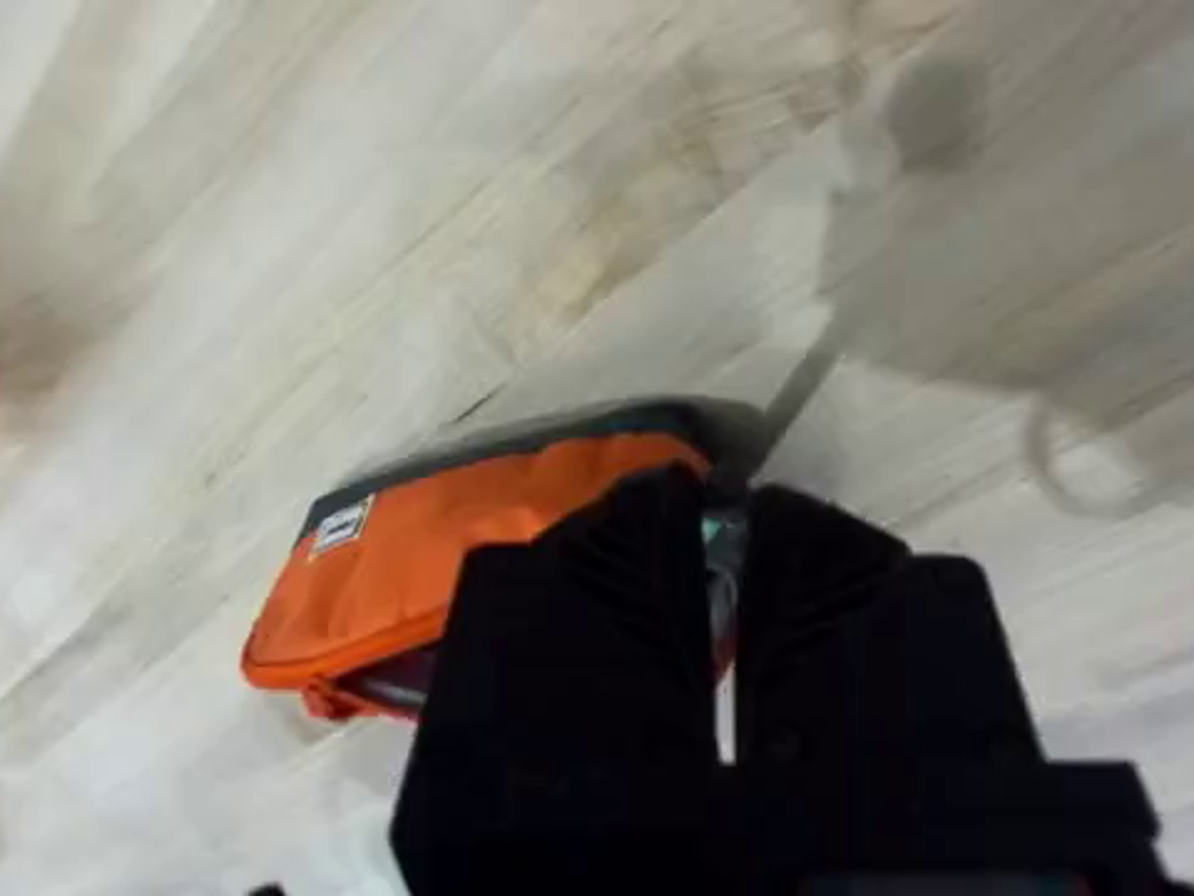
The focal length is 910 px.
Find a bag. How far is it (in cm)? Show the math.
Position in the image: (349, 623)
Edges: (271, 688), (594, 418)
Size in pixels = √((594 − 271)² + (688 − 418)²) = 421 px
Physical size ≈ 16.1 cm
Distance = focal length × physical size ÷ size in pixels = 910 × 16.1 ÷ 421 = 34.8 cm
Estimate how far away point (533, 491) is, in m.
0.32
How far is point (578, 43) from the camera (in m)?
0.31
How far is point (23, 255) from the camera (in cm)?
44.7
